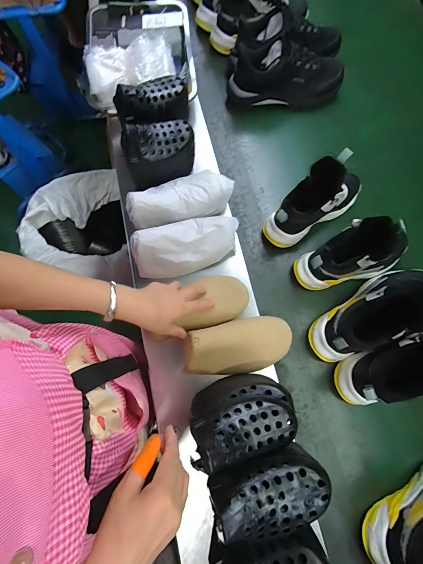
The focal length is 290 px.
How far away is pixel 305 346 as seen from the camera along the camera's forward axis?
0.600m

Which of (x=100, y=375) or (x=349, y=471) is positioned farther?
(x=349, y=471)

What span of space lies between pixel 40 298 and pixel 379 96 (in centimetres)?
94.2

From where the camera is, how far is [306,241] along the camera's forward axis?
26.52 inches

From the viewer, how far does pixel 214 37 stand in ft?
2.629

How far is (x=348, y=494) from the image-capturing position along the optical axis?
1.698ft

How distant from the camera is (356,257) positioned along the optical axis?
52.8cm

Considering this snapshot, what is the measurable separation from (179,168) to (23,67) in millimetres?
1146

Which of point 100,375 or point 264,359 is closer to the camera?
point 100,375

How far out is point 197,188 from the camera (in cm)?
58.9

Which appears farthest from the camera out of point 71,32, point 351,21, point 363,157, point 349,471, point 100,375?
point 71,32

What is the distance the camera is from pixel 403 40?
88.9cm

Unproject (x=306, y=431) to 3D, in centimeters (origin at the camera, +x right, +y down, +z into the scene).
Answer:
(17.9, 28.3, 54.8)

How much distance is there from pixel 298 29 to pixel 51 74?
3.725 ft

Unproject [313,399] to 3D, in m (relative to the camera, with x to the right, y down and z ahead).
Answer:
(0.198, 0.227, 0.561)

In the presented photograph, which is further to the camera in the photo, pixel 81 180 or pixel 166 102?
pixel 81 180

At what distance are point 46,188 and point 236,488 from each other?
0.996 m

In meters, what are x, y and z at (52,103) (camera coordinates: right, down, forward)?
(-0.747, -0.840, 1.362)

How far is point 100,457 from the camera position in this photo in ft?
1.099

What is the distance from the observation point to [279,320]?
54.3cm

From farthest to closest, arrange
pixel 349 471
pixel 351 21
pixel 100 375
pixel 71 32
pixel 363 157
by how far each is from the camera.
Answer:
pixel 71 32, pixel 351 21, pixel 363 157, pixel 349 471, pixel 100 375

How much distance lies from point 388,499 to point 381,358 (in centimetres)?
24.8

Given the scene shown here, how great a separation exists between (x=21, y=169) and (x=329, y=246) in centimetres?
126.7
